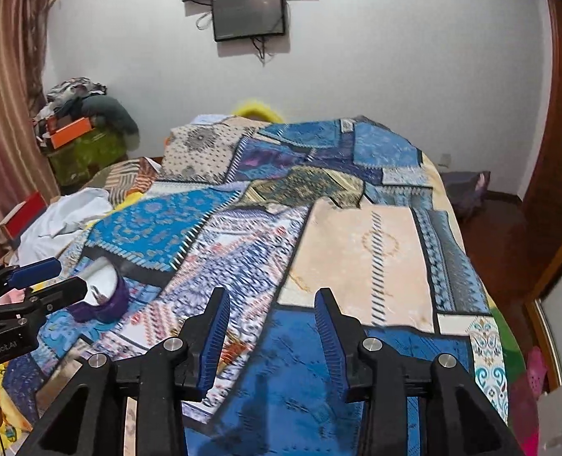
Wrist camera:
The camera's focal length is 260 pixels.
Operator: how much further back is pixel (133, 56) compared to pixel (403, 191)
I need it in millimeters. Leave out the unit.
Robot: 672
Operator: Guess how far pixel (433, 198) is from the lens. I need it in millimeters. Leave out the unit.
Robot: 517
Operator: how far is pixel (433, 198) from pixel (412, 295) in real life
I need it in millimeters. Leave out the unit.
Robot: 370
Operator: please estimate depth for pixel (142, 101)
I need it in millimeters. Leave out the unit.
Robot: 1414
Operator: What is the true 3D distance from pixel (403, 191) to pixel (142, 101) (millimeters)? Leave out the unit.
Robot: 1685
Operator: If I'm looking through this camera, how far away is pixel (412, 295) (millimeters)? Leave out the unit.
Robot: 247
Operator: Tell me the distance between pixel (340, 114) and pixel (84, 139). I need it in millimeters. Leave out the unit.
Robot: 1568
